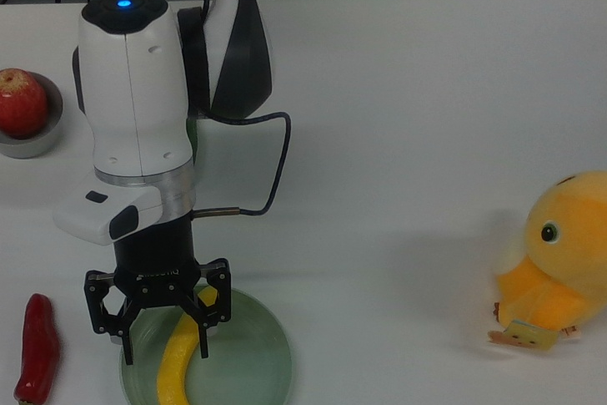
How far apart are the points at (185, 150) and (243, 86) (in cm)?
9.0
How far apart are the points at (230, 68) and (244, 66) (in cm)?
1.3
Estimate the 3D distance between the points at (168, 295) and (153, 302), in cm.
1.8
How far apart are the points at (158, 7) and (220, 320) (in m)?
0.303
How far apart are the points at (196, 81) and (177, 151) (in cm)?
8.1
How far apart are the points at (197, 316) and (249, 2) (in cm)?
29.6
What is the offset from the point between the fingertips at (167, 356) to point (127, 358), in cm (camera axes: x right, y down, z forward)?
-4.0, 0.1, -1.6
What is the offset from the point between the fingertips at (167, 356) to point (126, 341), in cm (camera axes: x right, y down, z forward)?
-3.9, -1.8, -2.8
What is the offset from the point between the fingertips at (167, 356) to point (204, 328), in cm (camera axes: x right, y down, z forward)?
3.9, -3.1, -3.0
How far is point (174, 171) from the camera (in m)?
0.627
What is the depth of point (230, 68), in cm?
66.0
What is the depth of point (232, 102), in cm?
68.5
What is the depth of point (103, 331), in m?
0.730
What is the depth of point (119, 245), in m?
0.672
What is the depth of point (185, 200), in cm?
64.9
